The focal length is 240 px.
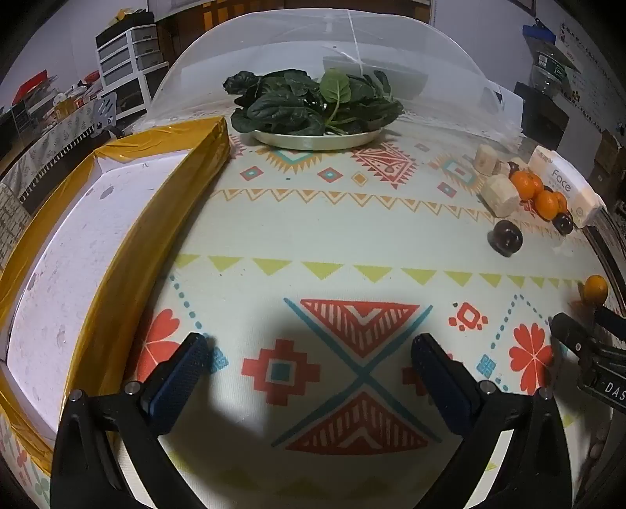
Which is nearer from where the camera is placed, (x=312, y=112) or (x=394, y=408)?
(x=394, y=408)

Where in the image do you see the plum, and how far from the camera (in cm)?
(506, 237), 13.7 cm

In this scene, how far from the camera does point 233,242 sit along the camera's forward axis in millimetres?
153

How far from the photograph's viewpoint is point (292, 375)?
0.345 feet

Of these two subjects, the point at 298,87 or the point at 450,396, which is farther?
the point at 298,87

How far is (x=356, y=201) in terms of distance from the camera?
0.18m

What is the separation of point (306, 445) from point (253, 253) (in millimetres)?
113

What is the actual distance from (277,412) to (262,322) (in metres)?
0.05

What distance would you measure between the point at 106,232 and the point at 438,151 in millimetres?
374

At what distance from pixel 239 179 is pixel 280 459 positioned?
0.674ft

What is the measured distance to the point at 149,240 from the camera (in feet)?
0.39

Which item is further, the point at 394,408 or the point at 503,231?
the point at 503,231

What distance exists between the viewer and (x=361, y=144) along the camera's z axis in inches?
9.04

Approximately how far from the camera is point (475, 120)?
27.1 cm

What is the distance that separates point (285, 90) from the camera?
0.19 m

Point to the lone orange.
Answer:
[596,289]

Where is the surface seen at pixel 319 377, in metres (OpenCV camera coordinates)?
(0.004, 0.052, 0.105)

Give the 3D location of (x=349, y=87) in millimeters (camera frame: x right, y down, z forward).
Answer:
(41, -188, 200)

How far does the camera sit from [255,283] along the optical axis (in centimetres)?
13.5
